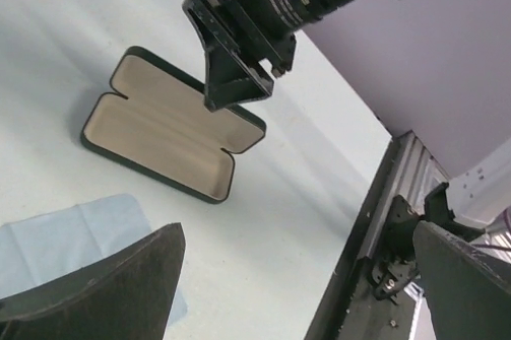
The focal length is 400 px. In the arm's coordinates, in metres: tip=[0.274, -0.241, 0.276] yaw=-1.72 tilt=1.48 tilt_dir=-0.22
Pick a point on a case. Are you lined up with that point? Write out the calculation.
Case: at (152, 125)
Where the gripper would land if lowered straight down: (97, 336)
Offset right in the picture ≈ -0.001 m
Offset up in the picture ≈ 0.223 m
Picture right, in the arm's axes = (cos(yaw), sin(yaw)) = (cos(-1.72), sin(-1.72)) = (-0.149, -0.989)
Picture up, in the arm's axes = (-sin(yaw), cos(yaw)) = (0.989, -0.149)
Move = offset right * picture right + offset up * picture up = -0.001 * (-0.149, -0.989) + 0.223 * (0.989, -0.149) = (0.221, -0.032) m
New position = tip + move = (0.274, -0.241) + (0.221, -0.032) = (0.495, -0.273) m
Length of the move = sqrt(0.221^2 + (-0.032)^2) = 0.223 m
Lined up (within 0.02 m)? 0.223 >= 0.02, so no
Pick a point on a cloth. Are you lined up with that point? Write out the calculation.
Cloth: at (21, 255)
Where the gripper would land if lowered straight down: (97, 336)
Offset right in the picture ≈ -0.073 m
Offset up in the picture ≈ 0.052 m
Picture right, in the arm's axes = (cos(yaw), sin(yaw)) = (cos(-1.72), sin(-1.72)) = (-0.149, -0.989)
Picture up, in the arm's axes = (-sin(yaw), cos(yaw)) = (0.989, -0.149)
Move = offset right * picture right + offset up * picture up = -0.073 * (-0.149, -0.989) + 0.052 * (0.989, -0.149) = (0.062, 0.064) m
New position = tip + move = (0.274, -0.241) + (0.062, 0.064) = (0.336, -0.177) m
Length of the move = sqrt(0.062^2 + 0.064^2) = 0.089 m
Lined up (within 0.02 m)? 0.089 >= 0.02, so no
